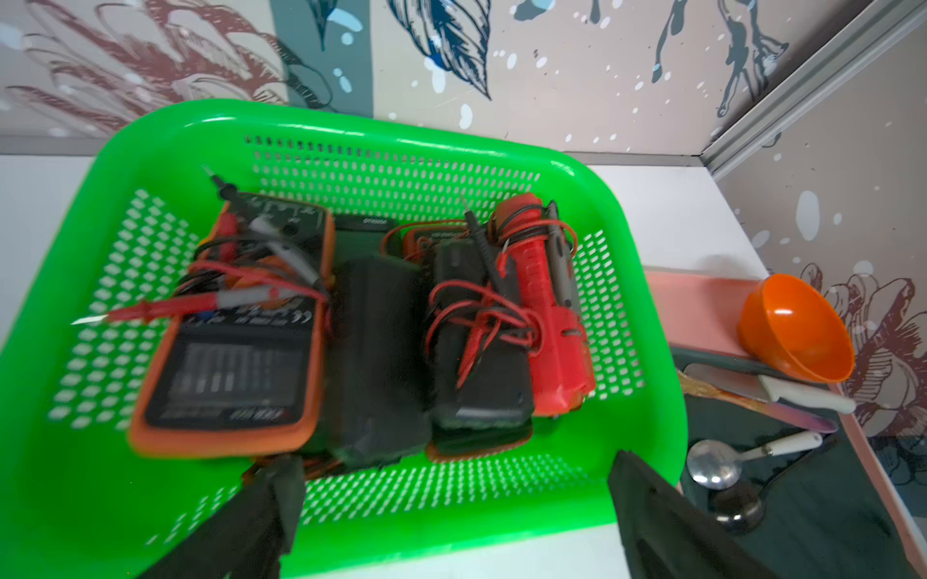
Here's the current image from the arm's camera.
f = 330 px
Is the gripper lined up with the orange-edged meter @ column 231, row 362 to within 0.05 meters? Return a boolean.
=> False
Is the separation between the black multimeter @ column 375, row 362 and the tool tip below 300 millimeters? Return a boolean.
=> True
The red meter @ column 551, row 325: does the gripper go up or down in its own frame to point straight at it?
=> down
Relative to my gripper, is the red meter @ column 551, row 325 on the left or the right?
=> right
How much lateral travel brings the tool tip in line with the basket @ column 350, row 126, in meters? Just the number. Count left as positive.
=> 0.083
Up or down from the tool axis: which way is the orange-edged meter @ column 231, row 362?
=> down
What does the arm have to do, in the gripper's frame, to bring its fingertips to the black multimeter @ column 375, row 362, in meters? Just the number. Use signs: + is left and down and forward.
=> [0.049, 0.039, 0.091]
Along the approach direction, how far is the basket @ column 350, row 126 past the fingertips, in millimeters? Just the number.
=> 215
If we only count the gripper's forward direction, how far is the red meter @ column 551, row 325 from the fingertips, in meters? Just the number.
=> 0.136
